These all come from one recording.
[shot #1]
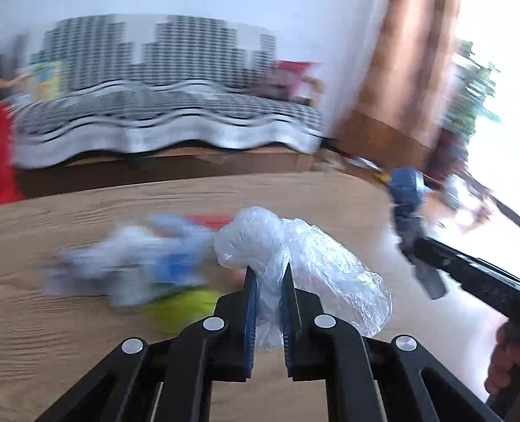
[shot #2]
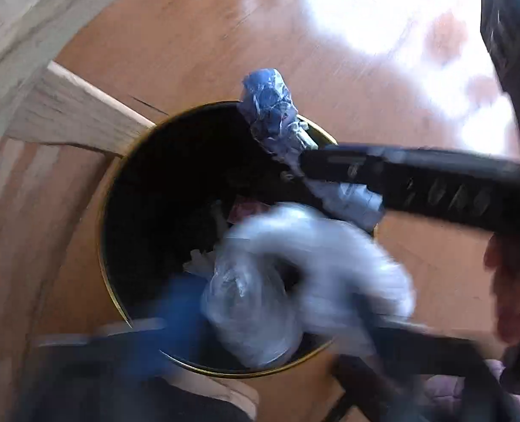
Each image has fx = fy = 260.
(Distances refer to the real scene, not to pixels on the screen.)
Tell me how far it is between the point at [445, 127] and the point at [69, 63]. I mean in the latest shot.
Roughly 114.4 centimetres.
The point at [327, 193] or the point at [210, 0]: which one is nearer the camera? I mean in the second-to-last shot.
The nearer one is the point at [327, 193].
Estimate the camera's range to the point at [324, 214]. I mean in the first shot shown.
The point at [324, 214] sits about 49.0 centimetres away.
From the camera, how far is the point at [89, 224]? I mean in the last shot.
About 48.1 centimetres from the camera.
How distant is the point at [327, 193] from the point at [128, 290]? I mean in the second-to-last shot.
They're about 44.8 centimetres apart.
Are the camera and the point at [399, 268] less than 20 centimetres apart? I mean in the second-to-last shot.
No.
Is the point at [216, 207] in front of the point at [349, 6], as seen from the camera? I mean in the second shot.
Yes.
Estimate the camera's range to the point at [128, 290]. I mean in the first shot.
25.0 centimetres.
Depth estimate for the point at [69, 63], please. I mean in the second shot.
Somewhere near 55.0 centimetres.
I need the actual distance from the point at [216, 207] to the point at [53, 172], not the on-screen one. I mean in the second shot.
Estimated: 44.1 centimetres.
